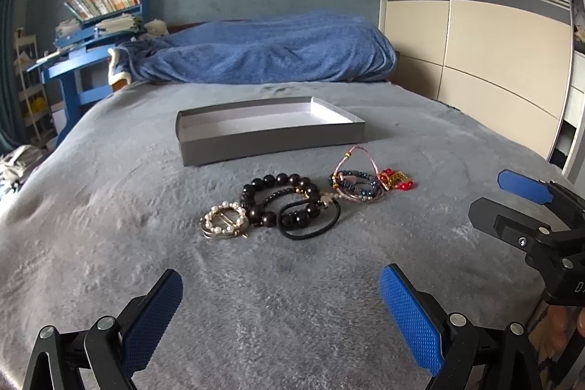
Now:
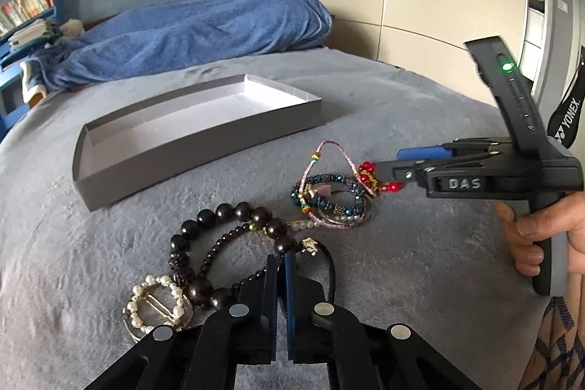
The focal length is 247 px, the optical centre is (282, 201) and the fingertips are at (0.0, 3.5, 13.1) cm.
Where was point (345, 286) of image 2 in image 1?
[348, 229]
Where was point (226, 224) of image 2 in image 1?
[282, 186]
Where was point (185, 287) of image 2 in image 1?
[247, 210]
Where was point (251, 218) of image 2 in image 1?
[298, 184]
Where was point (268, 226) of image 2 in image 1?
[307, 188]
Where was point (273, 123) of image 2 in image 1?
[326, 134]
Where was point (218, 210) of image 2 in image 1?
[278, 177]
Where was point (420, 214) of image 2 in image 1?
[418, 206]
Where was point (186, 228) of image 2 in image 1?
[254, 182]
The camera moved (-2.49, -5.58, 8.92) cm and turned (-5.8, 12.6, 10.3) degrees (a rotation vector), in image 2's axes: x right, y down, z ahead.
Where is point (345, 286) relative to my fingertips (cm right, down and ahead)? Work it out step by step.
In image 1: (348, 229)
Lens distortion: small
Corrected for the turn = (348, 229) rotated by (5.8, -12.6, -10.3) degrees = (294, 196)
Shift in y = 196 − 286 = -90 px
Pixels from centre = 196 − 201 = -5 px
Depth = (focal length × move down − pixels from centre × move ahead) ÷ shift = (247 × (-5.58) − (-5) × 8.92) ÷ (-90) = (-1378.26 − (-44.6)) ÷ (-90) = -1333.66 ÷ (-90) = 14.8 cm
Right of the camera ≈ 4.1 cm
Down from the camera ≈ 5.5 cm
Offset = (right, down, depth) − fingertips = (4.1, 5.5, 14.8) − (0.0, 3.5, 13.1) = (4.1, 2.0, 1.7) cm
Between the fingers? no
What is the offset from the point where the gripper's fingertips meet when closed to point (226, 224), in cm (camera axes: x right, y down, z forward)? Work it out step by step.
In image 1: (282, 186)
Lens distortion: small
Corrected for the turn = (282, 186) rotated by (5.8, -12.6, -10.3) degrees = (222, 165)
Shift in y = 165 − 224 = -59 px
Pixels from centre = 165 − 201 = -36 px
Depth = (focal length × move down − pixels from centre × move ahead) ÷ shift = (247 × (-5.58) − (-36) × 8.92) ÷ (-59) = (-1378.26 − (-321.12)) ÷ (-59) = -1057.14 ÷ (-59) = 17.9 cm
Right of the camera = (x − centre x) × depth ÷ focal length = (226 − 282) × 17.9 ÷ 247 = -4.1 cm
Down from the camera = (y − centre y) × depth ÷ focal length = (224 − 201) × 17.9 ÷ 247 = 1.7 cm
Offset = (right, down, depth) − fingertips = (-4.1, 1.7, 17.9) − (0.0, 3.5, 13.1) = (-4.1, -1.8, 4.8) cm
Between the fingers? no
